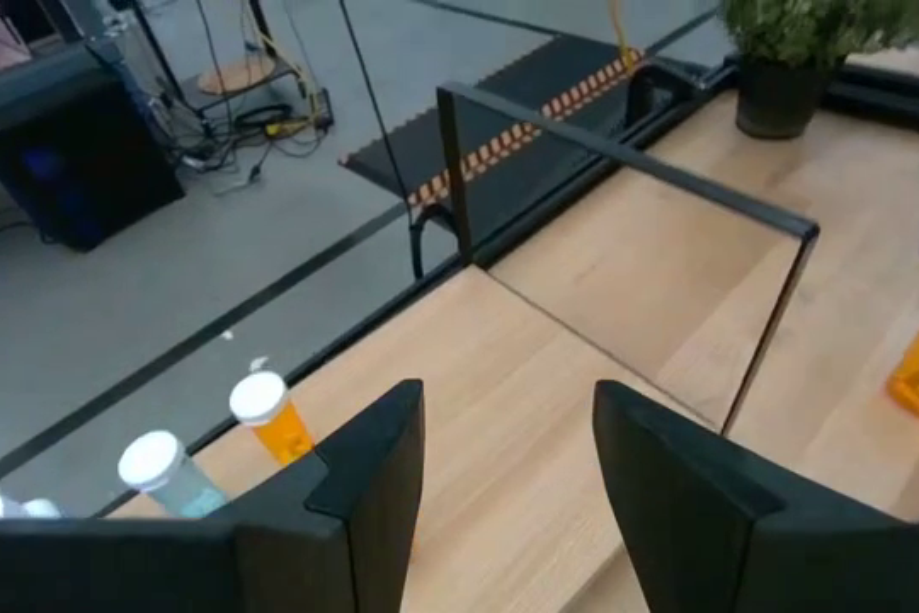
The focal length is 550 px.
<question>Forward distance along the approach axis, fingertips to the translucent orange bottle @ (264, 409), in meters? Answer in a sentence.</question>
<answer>Moving straight along its axis, the tool tip reaches the level of the translucent orange bottle @ (264, 409) after 0.126m.</answer>
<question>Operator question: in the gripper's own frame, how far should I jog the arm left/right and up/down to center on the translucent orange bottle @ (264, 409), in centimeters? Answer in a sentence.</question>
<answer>To center the translucent orange bottle @ (264, 409) on the tool axis, the gripper moves 9.8cm left and 7.3cm down.</answer>
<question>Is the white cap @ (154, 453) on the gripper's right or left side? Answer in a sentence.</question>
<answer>The side of the gripper that the white cap @ (154, 453) is on is the left.</answer>
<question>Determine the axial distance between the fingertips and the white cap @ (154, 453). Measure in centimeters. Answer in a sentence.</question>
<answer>Only counting the approach direction, the white cap @ (154, 453) is forward of the fingertip plane by 11.1cm.</answer>
